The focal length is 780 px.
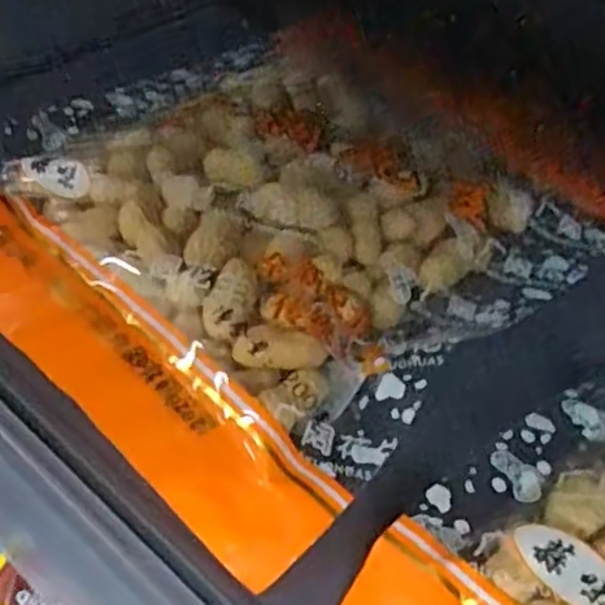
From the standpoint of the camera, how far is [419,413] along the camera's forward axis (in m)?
0.239

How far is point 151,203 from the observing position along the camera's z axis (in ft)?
0.893

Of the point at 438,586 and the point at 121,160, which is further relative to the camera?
the point at 121,160

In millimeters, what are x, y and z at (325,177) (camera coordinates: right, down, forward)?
(8, -45, 288)

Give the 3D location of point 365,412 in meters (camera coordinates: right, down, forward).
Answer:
(0.020, 0.034, 0.246)

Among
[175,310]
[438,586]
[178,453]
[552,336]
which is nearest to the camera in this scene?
[438,586]

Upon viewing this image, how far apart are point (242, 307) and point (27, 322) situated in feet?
0.234

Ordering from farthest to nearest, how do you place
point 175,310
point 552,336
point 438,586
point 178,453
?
1. point 552,336
2. point 175,310
3. point 178,453
4. point 438,586

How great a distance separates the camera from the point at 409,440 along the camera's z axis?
23.4cm

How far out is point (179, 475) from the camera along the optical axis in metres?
0.222

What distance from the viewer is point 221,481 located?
0.727ft

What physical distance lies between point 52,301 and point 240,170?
3.22 inches

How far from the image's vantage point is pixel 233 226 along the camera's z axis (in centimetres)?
26.5

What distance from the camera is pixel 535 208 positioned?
1.077 ft

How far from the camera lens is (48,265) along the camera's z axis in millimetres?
264

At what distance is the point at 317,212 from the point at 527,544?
13.0 centimetres

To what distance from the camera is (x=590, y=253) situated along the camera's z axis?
31.8 centimetres

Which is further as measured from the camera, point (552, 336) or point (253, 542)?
point (552, 336)

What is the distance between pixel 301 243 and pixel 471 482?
0.097m

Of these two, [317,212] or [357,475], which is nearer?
[357,475]

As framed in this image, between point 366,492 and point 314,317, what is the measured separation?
59 mm

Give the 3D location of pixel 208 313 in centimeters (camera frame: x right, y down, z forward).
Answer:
(-3.0, 0.3, 24.6)

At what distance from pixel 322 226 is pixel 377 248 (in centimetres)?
2.3
